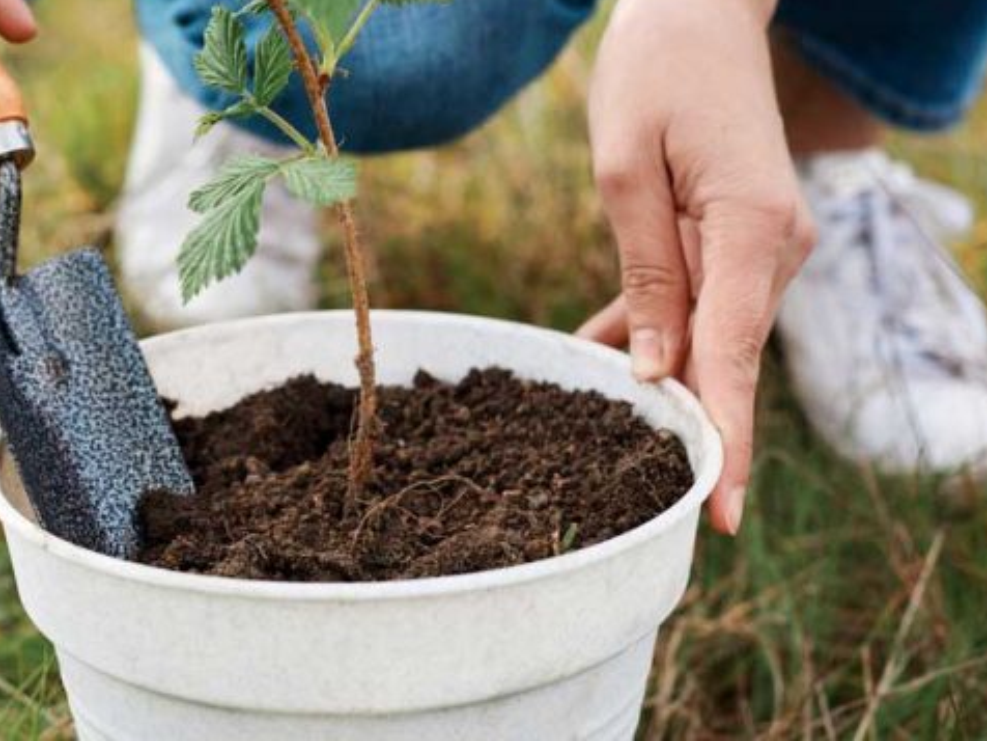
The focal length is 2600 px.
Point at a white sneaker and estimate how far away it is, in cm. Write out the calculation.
Location: (894, 328)
Opposite edges: (836, 154), (944, 470)
Size in pixels = √((944 − 836)² + (470 − 154)²) = 334 px
Real size ≈ 15.4 cm
Depth = focal length × real size / size in pixels = 2600 × 15.4 / 334 = 119.9 cm
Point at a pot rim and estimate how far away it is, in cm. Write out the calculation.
Location: (395, 584)
Opposite edges: (9, 528), (718, 472)
Size in pixels = √((718 − 9)² + (528 − 472)²) = 711 px
Real size ≈ 19.5 cm
Depth = focal length × real size / size in pixels = 2600 × 19.5 / 711 = 71.3 cm
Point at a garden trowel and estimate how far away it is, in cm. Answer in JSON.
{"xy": [46, 318], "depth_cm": 83.6}
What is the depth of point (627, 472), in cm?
79.0
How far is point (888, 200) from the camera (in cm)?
125.2
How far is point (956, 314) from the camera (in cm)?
122.5
